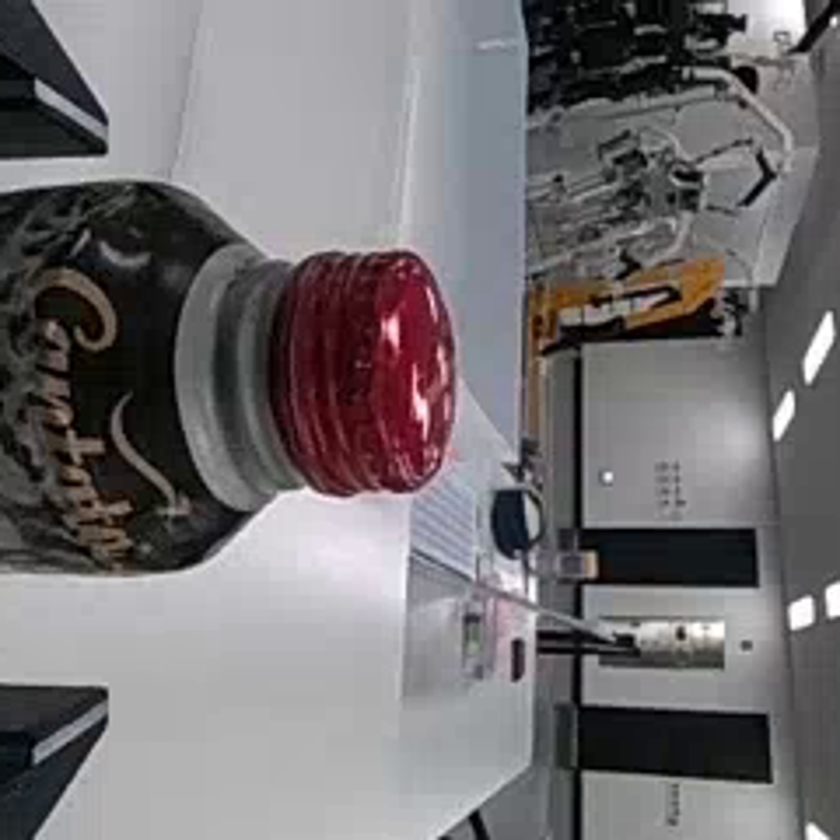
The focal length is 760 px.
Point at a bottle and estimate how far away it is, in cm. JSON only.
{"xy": [110, 376], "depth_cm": 10.1}
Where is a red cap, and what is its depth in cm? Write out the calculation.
Position in the image: (362, 383)
Endpoints: (362, 257), (362, 488)
Apparent span = 488 − 257 = 231 px
Real span ≈ 3.4 cm
Distance = focal length × real span / apparent span = 760 × 3.4 / 231 = 11.2 cm
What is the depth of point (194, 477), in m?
0.11
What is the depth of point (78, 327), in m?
0.10
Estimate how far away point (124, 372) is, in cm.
10.2
